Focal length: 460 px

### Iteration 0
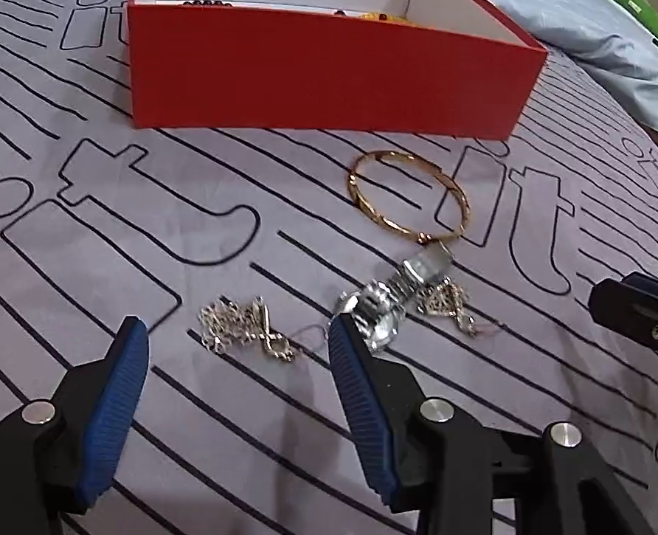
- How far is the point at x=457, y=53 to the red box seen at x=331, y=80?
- ~69 millimetres
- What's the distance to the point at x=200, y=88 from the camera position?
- ~192 millimetres
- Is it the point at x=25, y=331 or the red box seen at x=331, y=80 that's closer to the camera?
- the point at x=25, y=331

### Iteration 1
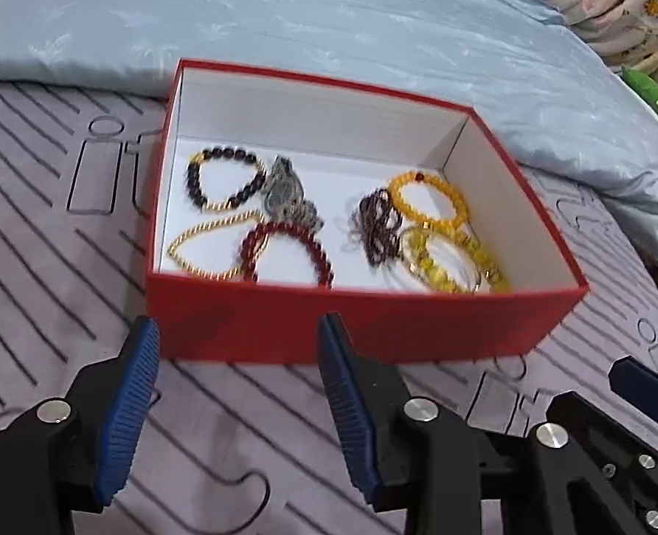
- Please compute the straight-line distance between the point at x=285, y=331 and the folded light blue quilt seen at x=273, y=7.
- ~408 millimetres

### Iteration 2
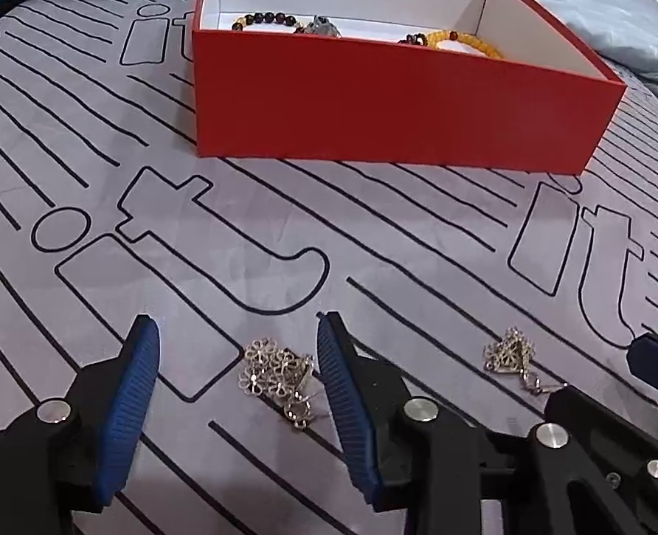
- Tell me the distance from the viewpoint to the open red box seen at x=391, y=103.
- ~191 millimetres
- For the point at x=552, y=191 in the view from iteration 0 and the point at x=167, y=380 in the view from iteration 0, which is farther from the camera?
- the point at x=552, y=191 in the view from iteration 0
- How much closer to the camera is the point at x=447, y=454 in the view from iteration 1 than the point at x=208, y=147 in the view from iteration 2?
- 126 millimetres
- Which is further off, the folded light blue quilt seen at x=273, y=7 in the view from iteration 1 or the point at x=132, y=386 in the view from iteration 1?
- the folded light blue quilt seen at x=273, y=7 in the view from iteration 1
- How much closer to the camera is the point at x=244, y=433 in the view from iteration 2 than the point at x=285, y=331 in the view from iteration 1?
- 56 millimetres
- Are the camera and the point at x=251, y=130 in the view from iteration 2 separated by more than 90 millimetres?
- yes
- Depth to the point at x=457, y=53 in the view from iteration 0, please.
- ~207 millimetres
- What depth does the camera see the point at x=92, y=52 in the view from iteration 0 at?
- ~233 millimetres
